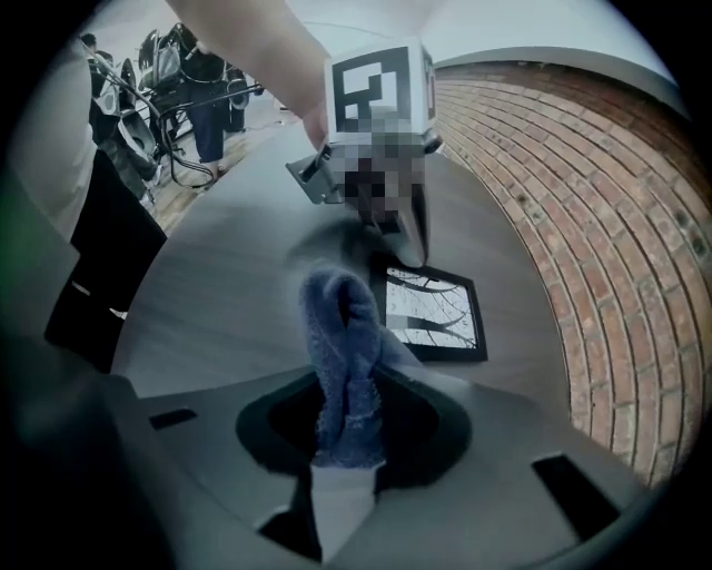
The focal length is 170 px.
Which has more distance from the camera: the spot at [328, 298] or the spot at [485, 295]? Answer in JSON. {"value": "spot at [485, 295]"}
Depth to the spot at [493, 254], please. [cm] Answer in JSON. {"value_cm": 30.1}
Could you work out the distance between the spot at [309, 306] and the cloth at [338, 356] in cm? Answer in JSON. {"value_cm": 3.3}
